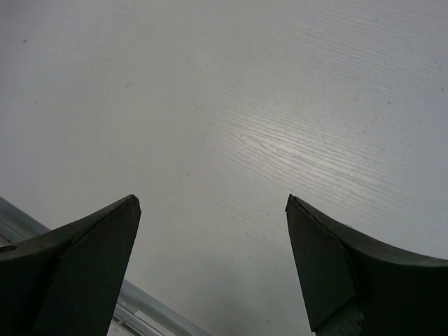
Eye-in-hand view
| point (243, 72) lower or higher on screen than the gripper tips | higher |
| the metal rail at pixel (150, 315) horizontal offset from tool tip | 7.1 cm to the left |
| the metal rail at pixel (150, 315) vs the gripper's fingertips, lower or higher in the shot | lower |
